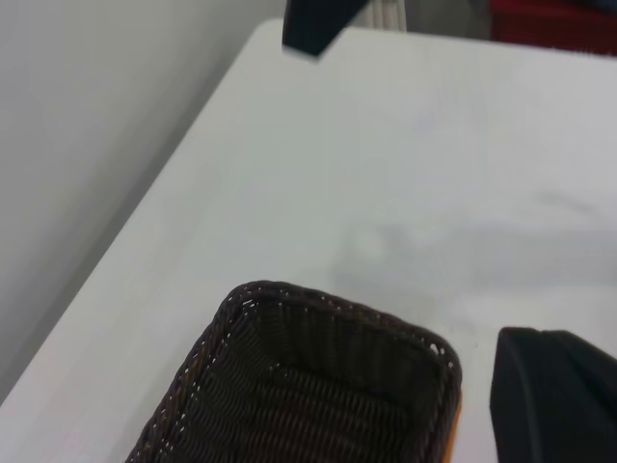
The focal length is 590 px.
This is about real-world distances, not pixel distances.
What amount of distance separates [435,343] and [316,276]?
229mm

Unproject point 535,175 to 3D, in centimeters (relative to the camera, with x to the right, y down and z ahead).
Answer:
(26.7, -7.7, 71.9)

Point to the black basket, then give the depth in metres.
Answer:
(318, 386), 0.574 metres

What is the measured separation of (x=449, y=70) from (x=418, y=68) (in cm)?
4.5

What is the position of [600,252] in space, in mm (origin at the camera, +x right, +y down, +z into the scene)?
(308, 15, 644)

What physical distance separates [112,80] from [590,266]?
644 millimetres

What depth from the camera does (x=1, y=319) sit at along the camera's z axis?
0.717 metres

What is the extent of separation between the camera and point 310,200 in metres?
0.745

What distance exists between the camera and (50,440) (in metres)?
0.597

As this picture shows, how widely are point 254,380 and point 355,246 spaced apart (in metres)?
0.205

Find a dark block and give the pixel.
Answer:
(314, 24)

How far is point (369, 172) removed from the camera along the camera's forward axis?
76.0 centimetres

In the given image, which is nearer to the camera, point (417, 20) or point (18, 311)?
point (18, 311)

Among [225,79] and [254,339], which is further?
[225,79]

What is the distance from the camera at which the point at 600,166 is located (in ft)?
2.335

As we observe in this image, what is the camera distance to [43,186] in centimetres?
73.7

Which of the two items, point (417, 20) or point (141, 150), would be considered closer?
point (141, 150)

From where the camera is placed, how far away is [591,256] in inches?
25.30

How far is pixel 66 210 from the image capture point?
0.782 meters
